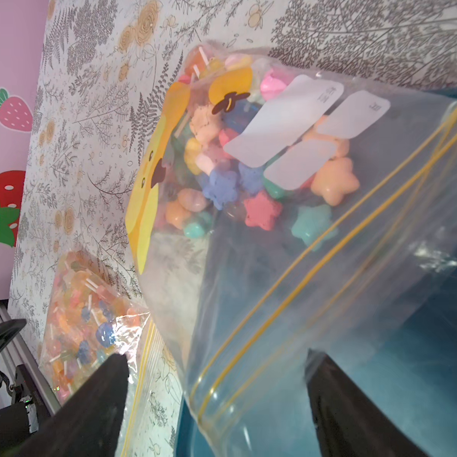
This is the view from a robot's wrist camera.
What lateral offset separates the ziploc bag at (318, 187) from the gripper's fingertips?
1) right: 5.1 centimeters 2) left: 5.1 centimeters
1) right: 5.1 centimeters
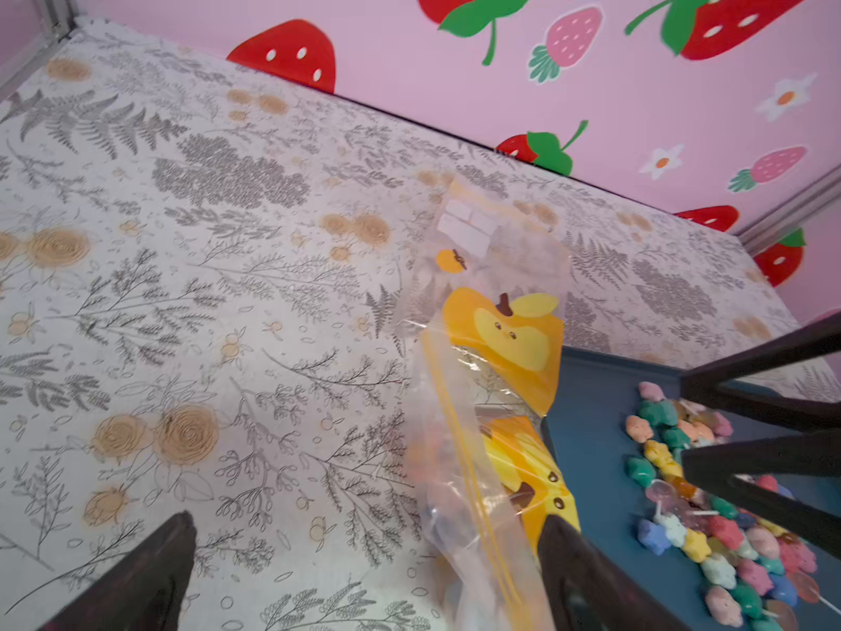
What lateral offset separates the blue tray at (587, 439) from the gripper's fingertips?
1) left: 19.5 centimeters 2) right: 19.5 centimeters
2) right: 19.5 centimeters
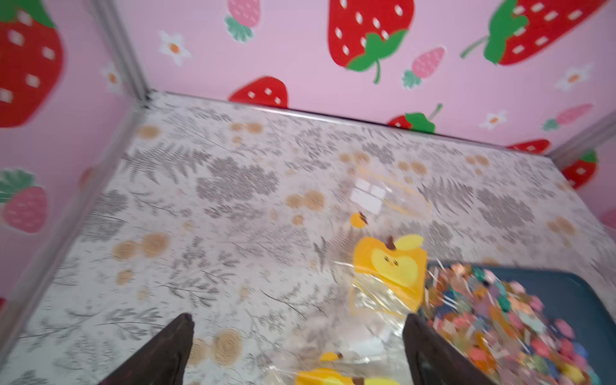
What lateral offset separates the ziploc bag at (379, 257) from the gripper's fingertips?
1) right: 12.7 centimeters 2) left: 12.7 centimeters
1) right: 12.7 centimeters
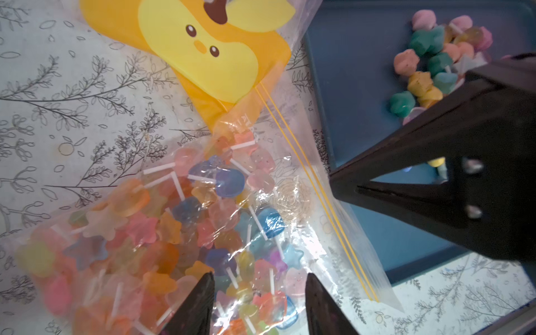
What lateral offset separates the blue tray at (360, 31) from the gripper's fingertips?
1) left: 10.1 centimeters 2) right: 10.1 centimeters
2) right: 10.1 centimeters
